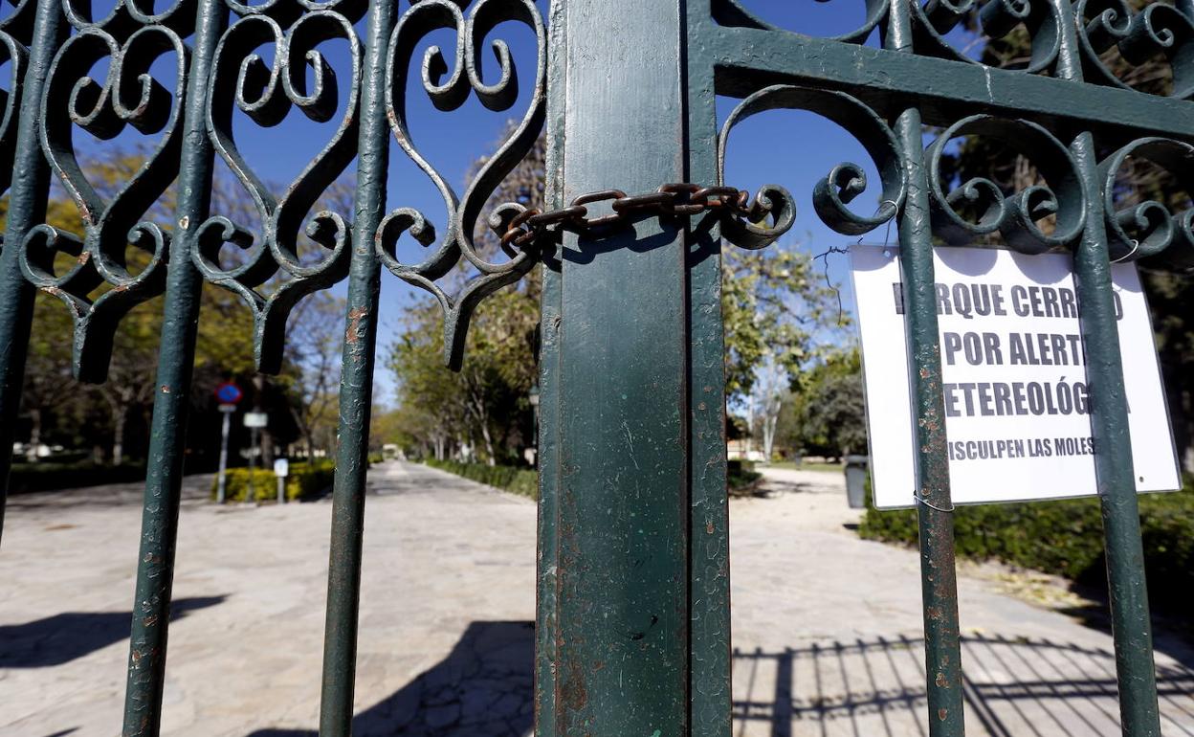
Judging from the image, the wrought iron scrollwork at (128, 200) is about 13 in long.
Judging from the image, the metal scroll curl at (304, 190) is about 12 in long.
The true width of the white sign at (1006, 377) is 11 in.
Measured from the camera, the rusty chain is 21 in away.
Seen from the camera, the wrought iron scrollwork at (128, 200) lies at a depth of 24 in.
